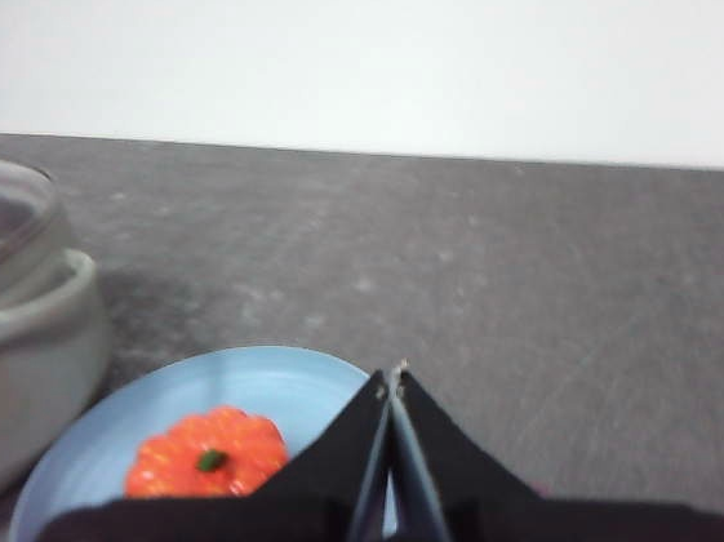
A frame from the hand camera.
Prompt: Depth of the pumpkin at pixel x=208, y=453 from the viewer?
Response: From where the picture was taken, the pumpkin at pixel x=208, y=453 is about 27.2 cm away.

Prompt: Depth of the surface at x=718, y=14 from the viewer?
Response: From where the picture was taken, the surface at x=718, y=14 is about 60.3 cm away.

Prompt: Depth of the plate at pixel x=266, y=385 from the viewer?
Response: From where the picture was taken, the plate at pixel x=266, y=385 is about 38.8 cm away.

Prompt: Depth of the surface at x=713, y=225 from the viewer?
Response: From where the picture was taken, the surface at x=713, y=225 is about 55.4 cm away.

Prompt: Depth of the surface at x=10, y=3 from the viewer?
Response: From where the picture was taken, the surface at x=10, y=3 is about 85.5 cm away.

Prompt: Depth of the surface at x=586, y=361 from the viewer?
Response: From where the picture was taken, the surface at x=586, y=361 is about 39.5 cm away.

